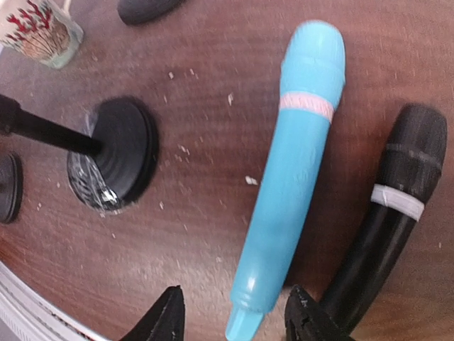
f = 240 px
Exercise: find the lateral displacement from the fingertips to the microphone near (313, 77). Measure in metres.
Right by 0.049 m.

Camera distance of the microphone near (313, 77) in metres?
0.135 m.

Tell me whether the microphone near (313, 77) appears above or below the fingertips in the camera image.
Above.

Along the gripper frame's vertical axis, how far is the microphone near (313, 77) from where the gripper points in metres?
Up by 0.084 m.

